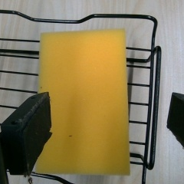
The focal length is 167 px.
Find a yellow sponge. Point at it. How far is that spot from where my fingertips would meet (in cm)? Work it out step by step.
Where the fingertips would meet: at (109, 103), depth ≈ 11.4 cm
Yellow sponge: at (84, 99), depth ≈ 12.8 cm
Ahead = object depth - fingertip depth = 12.8 - 11.4 = 1.4 cm
Right of the fingertips ≈ -1.8 cm
Down from the fingertips ≈ -0.1 cm
Total distance = √(ahead² + right² + down²) = √(1.4² + (-1.8)² + (-0.1)²) = 2.3 cm
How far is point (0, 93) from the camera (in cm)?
20.1
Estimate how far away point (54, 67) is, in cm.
13.3
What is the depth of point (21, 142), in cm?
6.5
